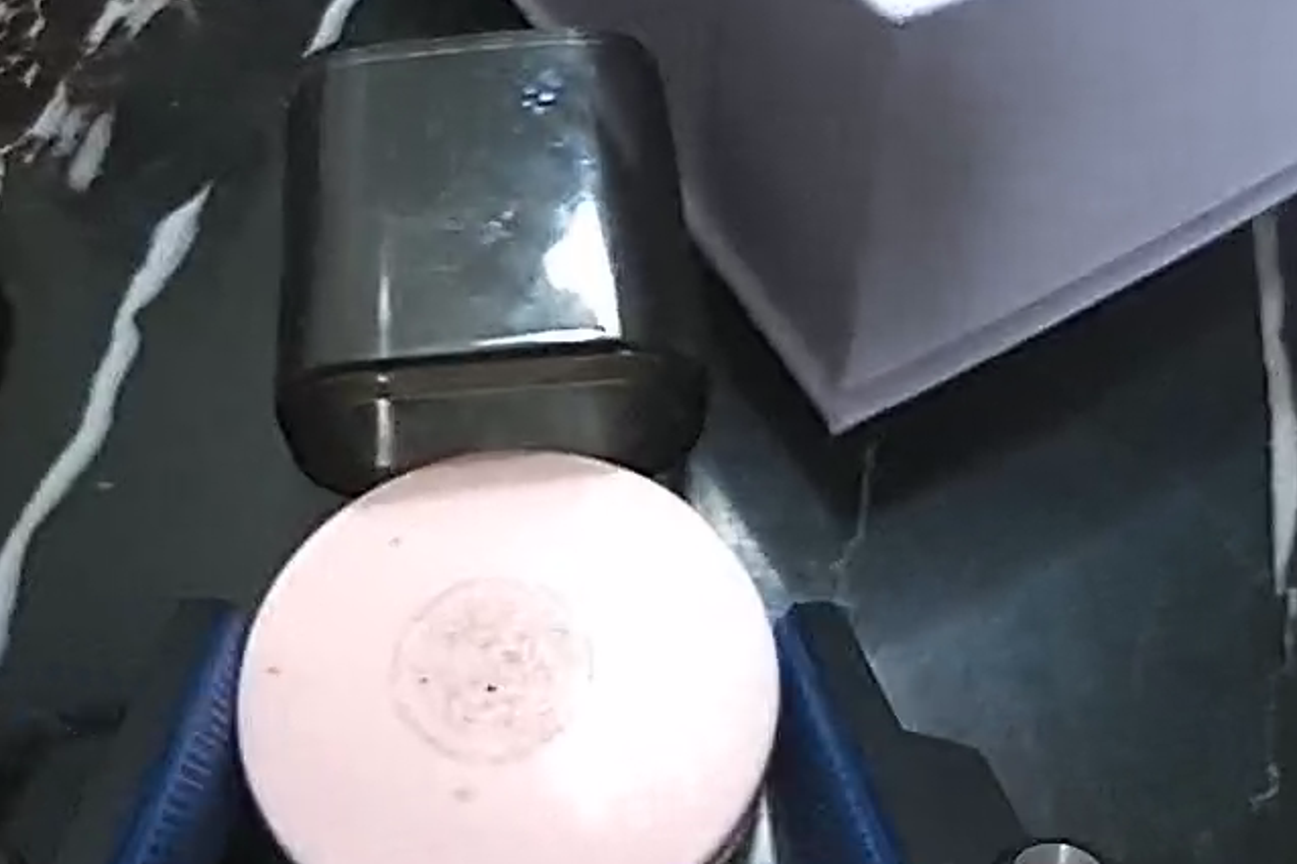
(1) To place the dark smoky case at pixel (476, 251) at the lavender box at pixel (1047, 151), which direction across the image would it travel, left or right?
Solution: right
(2) left or right: which way does the lavender box at pixel (1047, 151) go to reach the round pink compact?
Solution: left
(3) Is the dark smoky case at pixel (476, 251) too wide for fingers limited to a 7 cm opening?
Solution: nope
(4) For moving the lavender box at pixel (1047, 151) to the round pink compact, state the direction in the image: up or down.
Solution: down
(5) Which direction in the image, down or up, should the round pink compact be moved toward the dark smoky case at pixel (476, 251)?
Solution: up
